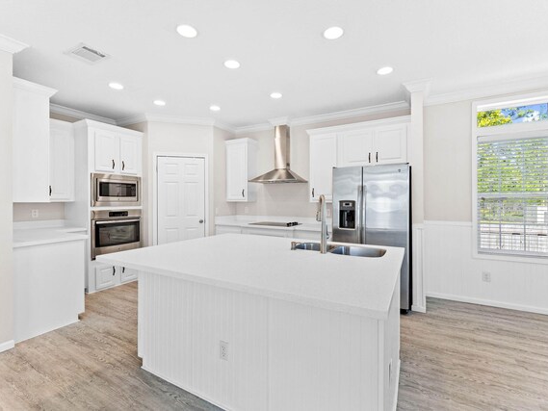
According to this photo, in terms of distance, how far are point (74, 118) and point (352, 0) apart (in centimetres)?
419

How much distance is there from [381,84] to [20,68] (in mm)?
3797

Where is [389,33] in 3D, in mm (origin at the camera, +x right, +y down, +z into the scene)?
(923, -1374, 2361)

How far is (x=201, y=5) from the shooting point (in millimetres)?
2022

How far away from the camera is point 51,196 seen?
3.78 m

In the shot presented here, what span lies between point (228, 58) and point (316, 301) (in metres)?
2.46

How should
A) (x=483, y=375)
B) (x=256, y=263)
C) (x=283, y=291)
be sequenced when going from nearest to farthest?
(x=283, y=291) < (x=256, y=263) < (x=483, y=375)

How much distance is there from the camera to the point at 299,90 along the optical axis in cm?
364

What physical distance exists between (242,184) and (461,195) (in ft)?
10.6

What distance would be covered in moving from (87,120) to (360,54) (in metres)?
3.48

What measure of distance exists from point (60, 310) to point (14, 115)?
6.29ft

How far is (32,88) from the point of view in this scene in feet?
9.45

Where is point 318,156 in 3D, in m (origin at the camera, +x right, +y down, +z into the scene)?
(0.65, -0.72, 4.34)

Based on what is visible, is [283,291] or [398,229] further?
[398,229]

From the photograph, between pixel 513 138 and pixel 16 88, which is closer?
pixel 16 88

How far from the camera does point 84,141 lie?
157 inches

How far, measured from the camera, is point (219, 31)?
2.34 m

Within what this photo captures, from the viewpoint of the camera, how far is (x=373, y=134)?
3899 mm

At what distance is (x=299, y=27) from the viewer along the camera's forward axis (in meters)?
2.28

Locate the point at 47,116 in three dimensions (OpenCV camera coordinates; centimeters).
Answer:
(-230, -90, 303)

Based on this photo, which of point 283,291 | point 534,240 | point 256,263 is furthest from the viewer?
point 534,240

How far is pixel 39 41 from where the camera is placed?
2.48 meters

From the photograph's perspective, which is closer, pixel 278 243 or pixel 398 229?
pixel 278 243
